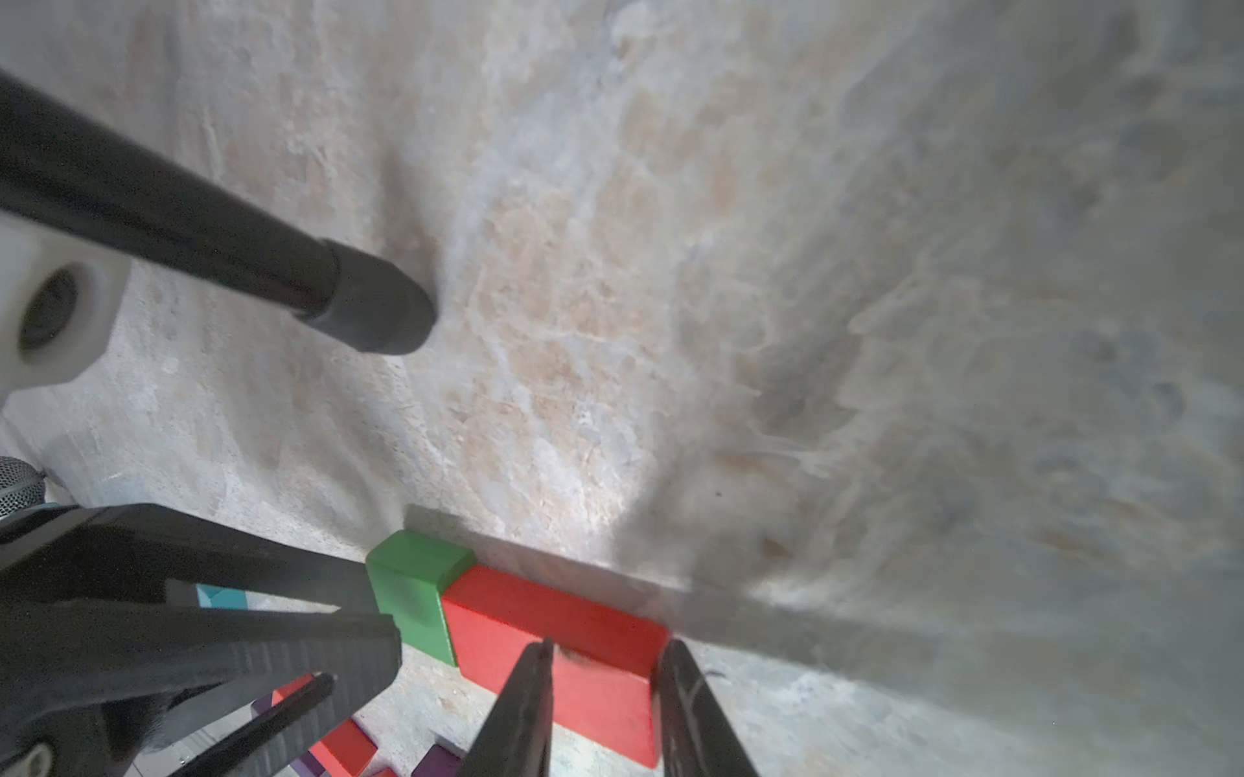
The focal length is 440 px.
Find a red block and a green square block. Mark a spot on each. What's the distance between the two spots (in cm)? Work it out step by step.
Red block: at (503, 610), depth ≈ 11.3 cm
Green square block: at (416, 564), depth ≈ 12.7 cm
Difference across the image ≈ 2.9 cm
Depth difference = 12.7 - 11.3 = 1.4 cm
Straight-line distance = √(difference across the image² + depth difference²) = √(2.9² + 1.4²) = 3.2 cm
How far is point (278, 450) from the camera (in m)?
0.170
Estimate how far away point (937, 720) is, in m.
0.083
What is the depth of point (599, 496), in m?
0.103
